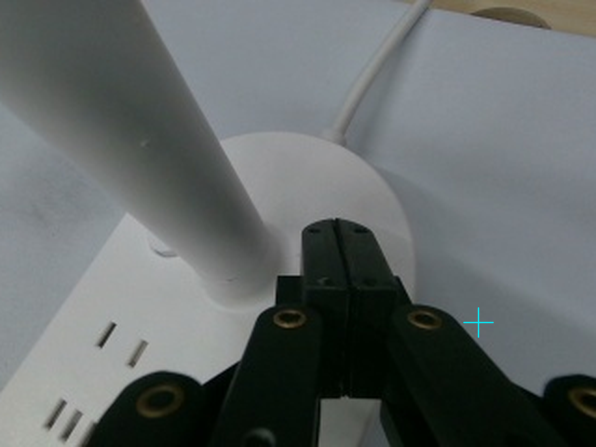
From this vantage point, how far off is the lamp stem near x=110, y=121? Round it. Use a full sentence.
From the viewpoint of this photo, the lamp stem near x=110, y=121 is 5cm away.

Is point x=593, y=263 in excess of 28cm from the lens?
No.

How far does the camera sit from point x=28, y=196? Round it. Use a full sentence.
The range from the camera to point x=28, y=196 is 19cm.

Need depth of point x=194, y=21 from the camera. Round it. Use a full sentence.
In this image, the depth of point x=194, y=21 is roughly 22cm.

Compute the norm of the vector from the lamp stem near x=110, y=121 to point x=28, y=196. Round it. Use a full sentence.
As the crow flies, the lamp stem near x=110, y=121 to point x=28, y=196 is 17cm.

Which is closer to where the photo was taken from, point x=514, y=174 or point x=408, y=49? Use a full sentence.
Comparing point x=514, y=174 and point x=408, y=49, the smaller distance from the camera belongs to point x=514, y=174.

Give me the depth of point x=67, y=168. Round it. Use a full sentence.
Looking through the camera, point x=67, y=168 is about 19cm away.

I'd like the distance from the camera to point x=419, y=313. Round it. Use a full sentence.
The distance from the camera to point x=419, y=313 comes out to 7cm.

